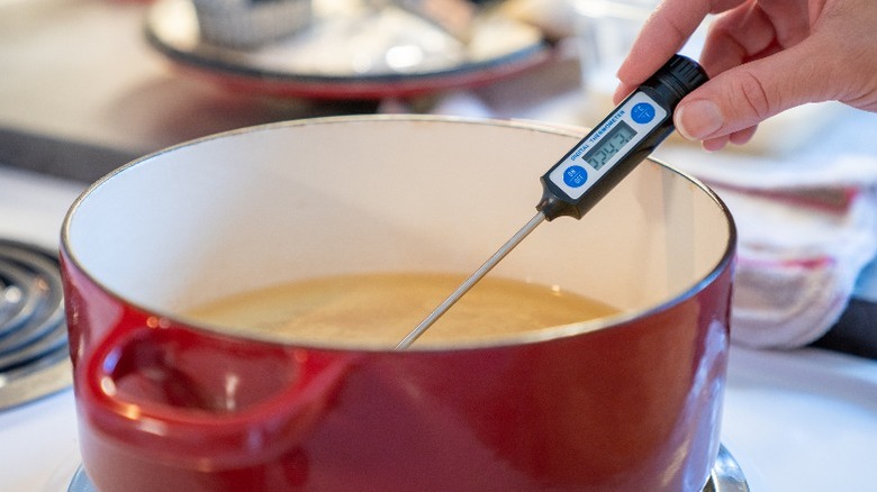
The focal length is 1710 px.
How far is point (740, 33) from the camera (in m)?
0.87
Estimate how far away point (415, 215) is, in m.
0.82
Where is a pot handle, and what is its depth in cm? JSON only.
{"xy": [205, 391], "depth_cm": 57.9}
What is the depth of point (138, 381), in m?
0.58
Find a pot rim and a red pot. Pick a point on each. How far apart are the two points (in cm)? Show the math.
Pot rim: at (464, 345), depth ≈ 55.9 cm
Red pot: at (417, 391), depth ≈ 56.2 cm
Offset in the image plane ≈ 2.2 cm
Depth offset = 56.2 - 55.9 = 0.3 cm
Total distance = √(offset in the image plane² + depth offset²) = √(2.2² + 0.3²) = 2.2 cm
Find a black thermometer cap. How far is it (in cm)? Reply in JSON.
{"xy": [680, 75], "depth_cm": 70.6}
